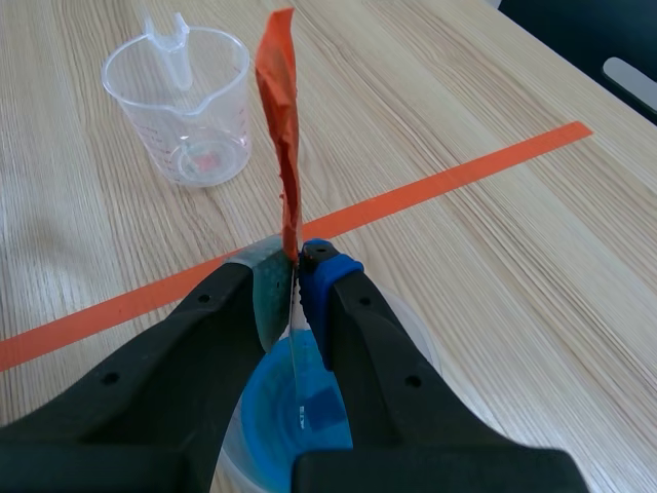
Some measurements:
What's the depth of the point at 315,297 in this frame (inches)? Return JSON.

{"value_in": 4.1}

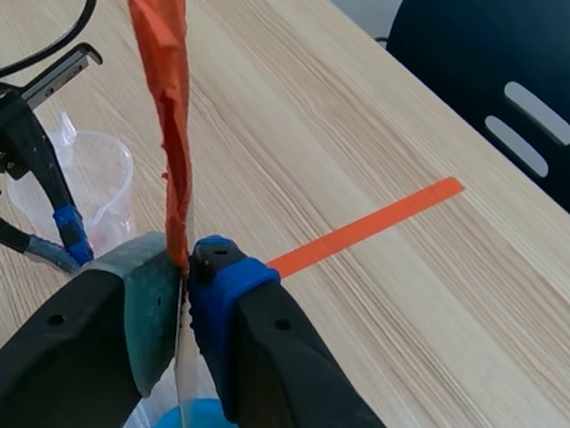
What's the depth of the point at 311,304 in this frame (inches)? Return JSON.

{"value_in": 18.2}

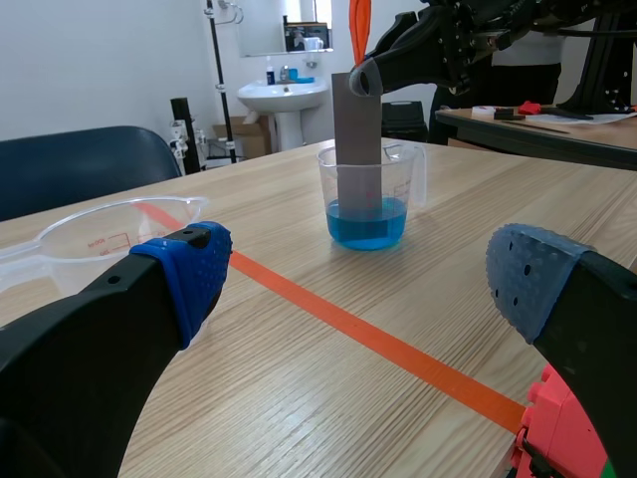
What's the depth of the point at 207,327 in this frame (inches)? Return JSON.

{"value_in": 10.9}

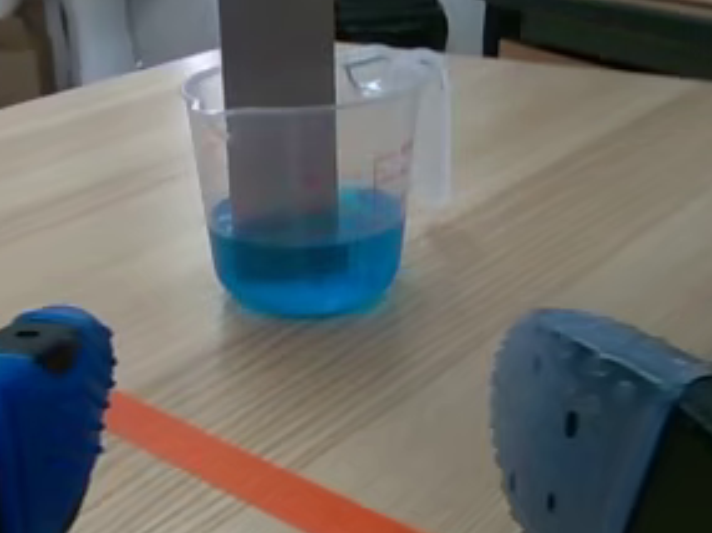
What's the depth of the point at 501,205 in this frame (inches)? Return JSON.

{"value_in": 19.9}

